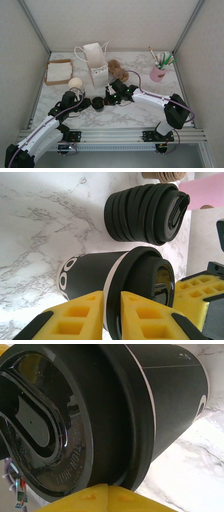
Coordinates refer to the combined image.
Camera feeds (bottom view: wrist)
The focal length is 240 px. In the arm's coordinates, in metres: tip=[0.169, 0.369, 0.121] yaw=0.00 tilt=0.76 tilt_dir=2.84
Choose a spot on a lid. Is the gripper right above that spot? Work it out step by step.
Lid: pixel (45, 421)
Spot straight below the gripper: (210, 429)
Error right in the picture ≈ -0.018 m
Error up in the picture ≈ 0.030 m
Picture right, in the arm's axes = (cos(yaw), sin(yaw)) = (cos(0.00), sin(0.00)) = (1.000, 0.000)
Picture up, in the arm's axes = (-sin(yaw), cos(yaw)) = (0.000, 1.000)
Move = error right × picture right + error up × picture up = -0.018 × (1.000, 0.000) + 0.030 × (0.000, 1.000) = (-0.018, 0.030) m
Goal = tip + move = (0.169, 0.369) + (-0.018, 0.030) = (0.151, 0.399) m
Length of the move = √((-0.018)² + 0.030²) = 0.035 m
Lined up (within 0.02 m)? 0.035 ≥ 0.02, so no
